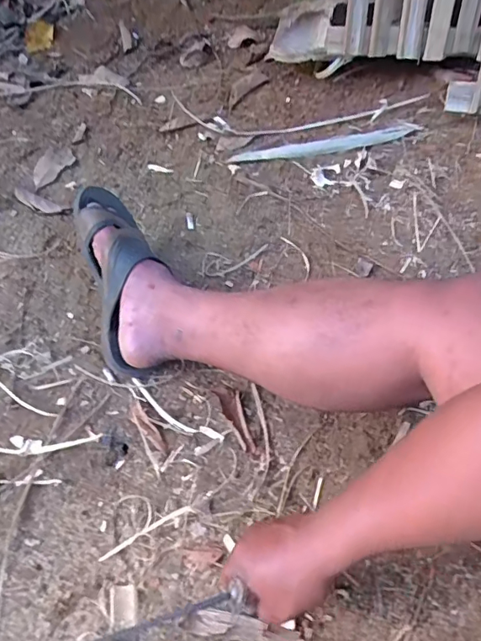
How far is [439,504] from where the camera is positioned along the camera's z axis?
355mm

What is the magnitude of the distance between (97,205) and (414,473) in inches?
20.51

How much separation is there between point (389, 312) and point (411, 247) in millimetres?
324

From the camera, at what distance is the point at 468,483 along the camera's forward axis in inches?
13.46

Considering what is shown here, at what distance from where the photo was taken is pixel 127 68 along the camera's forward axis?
1.044 metres

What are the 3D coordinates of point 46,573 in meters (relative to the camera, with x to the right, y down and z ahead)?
(-0.213, 0.278, 0.557)

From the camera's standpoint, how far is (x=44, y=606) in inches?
21.24

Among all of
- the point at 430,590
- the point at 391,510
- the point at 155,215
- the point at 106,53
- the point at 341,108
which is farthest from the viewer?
the point at 106,53

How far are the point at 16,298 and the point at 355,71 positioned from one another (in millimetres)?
710

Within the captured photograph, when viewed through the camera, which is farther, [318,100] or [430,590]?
[318,100]

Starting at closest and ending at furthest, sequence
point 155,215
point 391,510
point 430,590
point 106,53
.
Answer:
point 391,510 < point 430,590 < point 155,215 < point 106,53

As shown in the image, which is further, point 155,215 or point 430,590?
point 155,215

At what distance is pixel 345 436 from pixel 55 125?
75.8 cm

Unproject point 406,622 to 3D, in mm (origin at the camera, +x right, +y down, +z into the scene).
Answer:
(169, 308, 515)

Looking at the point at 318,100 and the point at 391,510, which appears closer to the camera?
the point at 391,510

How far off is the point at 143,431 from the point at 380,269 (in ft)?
1.320

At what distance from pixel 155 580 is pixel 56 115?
823 mm

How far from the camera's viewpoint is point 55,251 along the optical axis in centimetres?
78.0

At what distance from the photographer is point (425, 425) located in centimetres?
37.2

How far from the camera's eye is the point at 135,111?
3.126 feet

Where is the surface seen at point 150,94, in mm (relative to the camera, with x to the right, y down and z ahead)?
(-175, -438, 981)

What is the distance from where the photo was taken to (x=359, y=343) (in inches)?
18.49

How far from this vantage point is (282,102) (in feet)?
3.049
